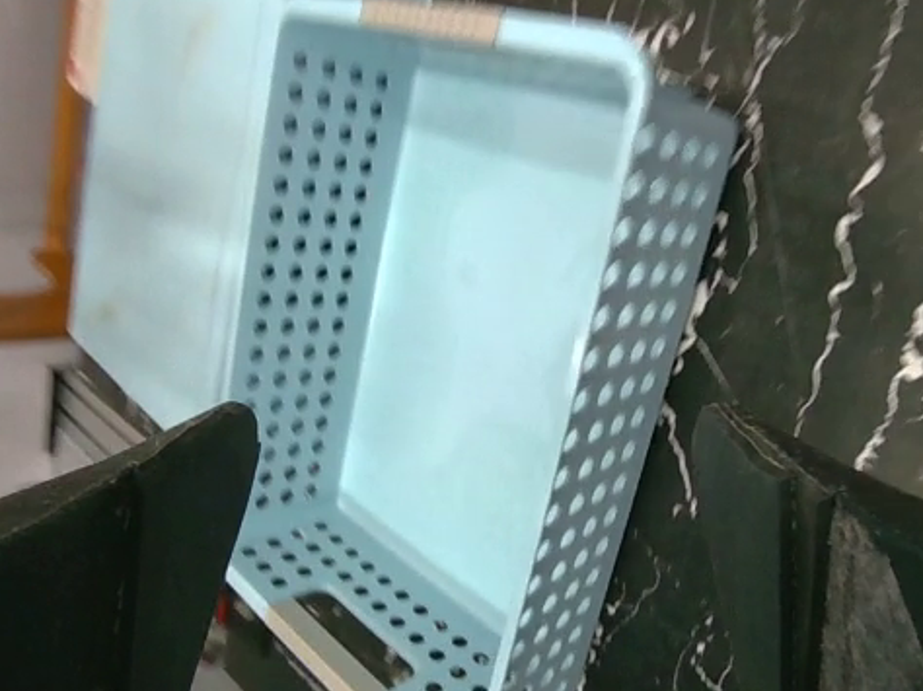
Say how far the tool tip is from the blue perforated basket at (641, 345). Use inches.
5.6 inches
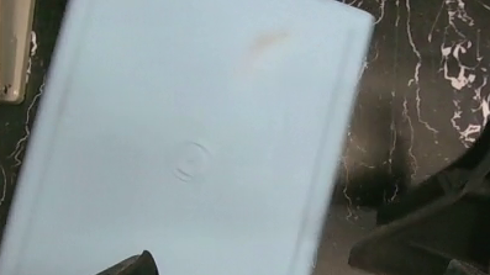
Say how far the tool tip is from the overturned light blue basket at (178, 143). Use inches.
7.4 inches
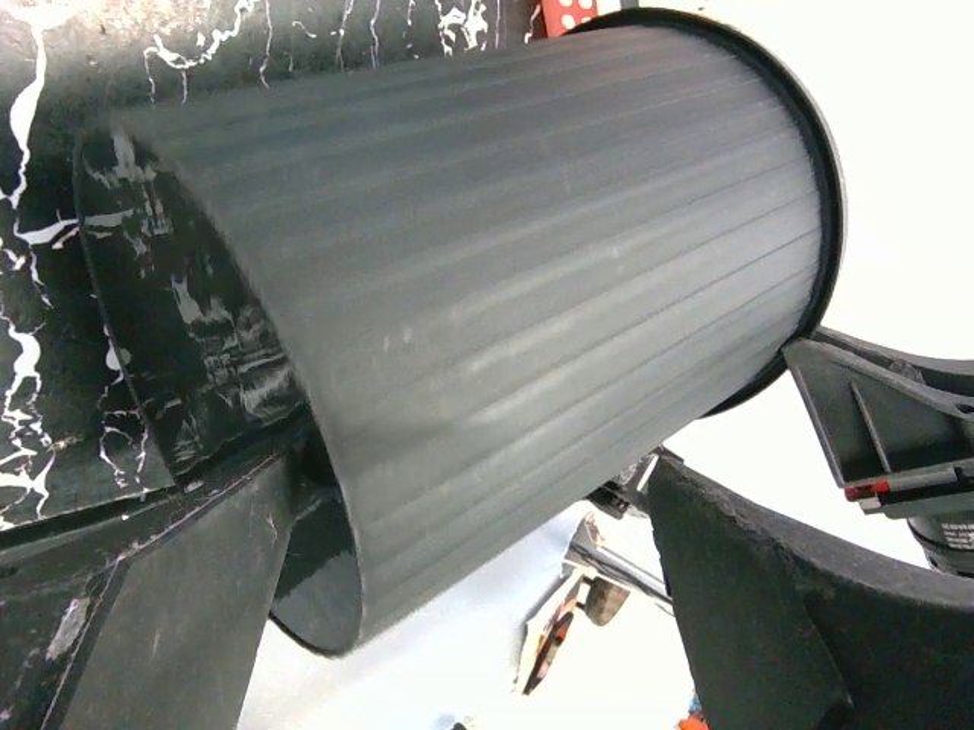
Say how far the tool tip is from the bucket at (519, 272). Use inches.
1.8 inches
